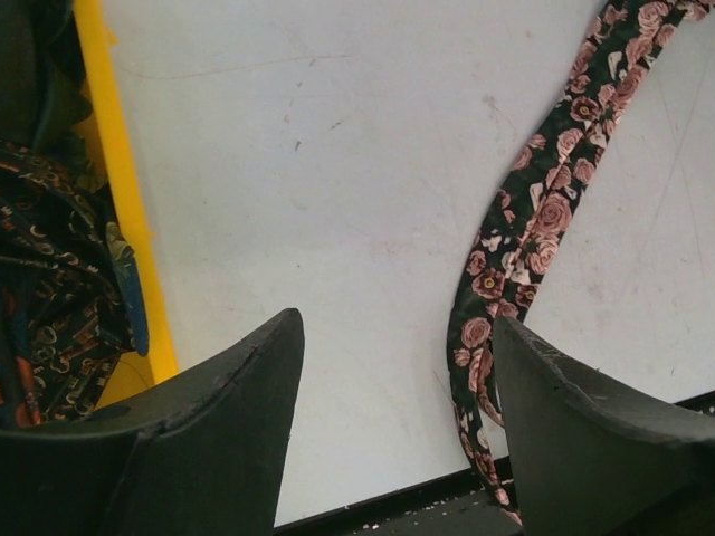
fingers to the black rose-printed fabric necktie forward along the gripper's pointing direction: 178 mm
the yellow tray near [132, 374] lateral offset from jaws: 158 mm to the left
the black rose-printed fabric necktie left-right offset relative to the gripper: 99 mm to the right
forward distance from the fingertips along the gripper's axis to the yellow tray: 52 mm
